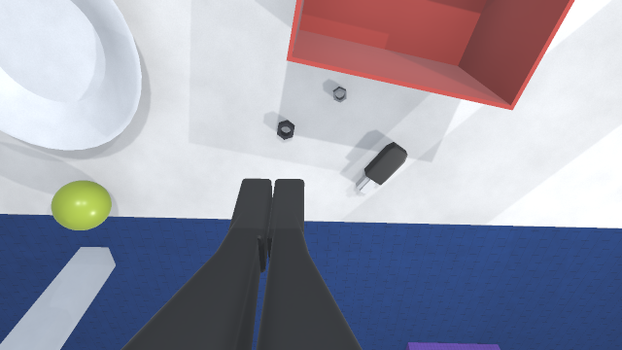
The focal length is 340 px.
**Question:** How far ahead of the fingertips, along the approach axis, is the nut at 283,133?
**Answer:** 150 mm from the fingertips.

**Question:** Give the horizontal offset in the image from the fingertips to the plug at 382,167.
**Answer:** 73 mm right to line up with the plug at 382,167.

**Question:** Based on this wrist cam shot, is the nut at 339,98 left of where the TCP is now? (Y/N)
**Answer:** N.

